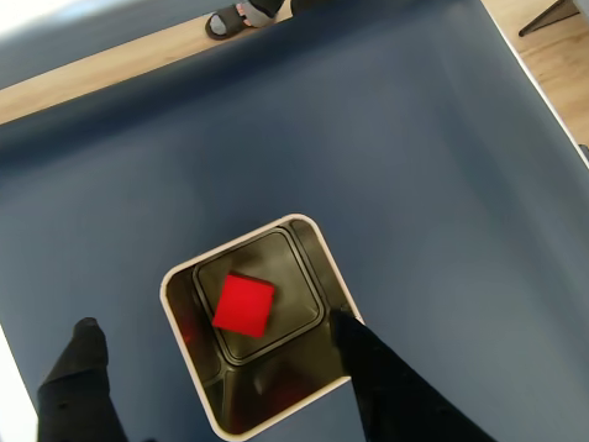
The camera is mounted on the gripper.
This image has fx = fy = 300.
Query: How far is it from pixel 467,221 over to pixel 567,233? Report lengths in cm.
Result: ~8.0 centimeters
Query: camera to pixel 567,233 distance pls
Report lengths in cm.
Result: Its depth is about 23.8 centimeters.
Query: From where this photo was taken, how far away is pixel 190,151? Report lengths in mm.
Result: Somewhere near 189 millimeters.
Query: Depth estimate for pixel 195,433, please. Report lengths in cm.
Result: I'd estimate 19.5 centimeters.
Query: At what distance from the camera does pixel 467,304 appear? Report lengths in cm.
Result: I'd say 22.5 centimeters.
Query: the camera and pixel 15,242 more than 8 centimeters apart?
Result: Yep
